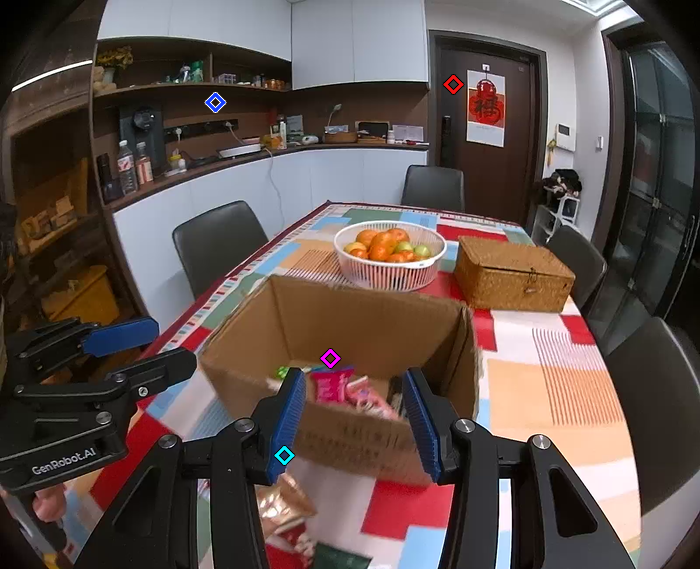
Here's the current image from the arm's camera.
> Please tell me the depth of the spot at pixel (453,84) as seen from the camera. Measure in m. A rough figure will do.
1.58
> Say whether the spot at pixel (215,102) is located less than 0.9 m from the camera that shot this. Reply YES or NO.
NO
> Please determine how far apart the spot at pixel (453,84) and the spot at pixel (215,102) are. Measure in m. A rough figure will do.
1.85
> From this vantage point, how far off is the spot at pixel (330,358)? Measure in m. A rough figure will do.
0.37
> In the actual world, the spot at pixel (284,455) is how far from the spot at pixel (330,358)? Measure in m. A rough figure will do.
0.29
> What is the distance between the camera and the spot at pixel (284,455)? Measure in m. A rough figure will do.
0.08
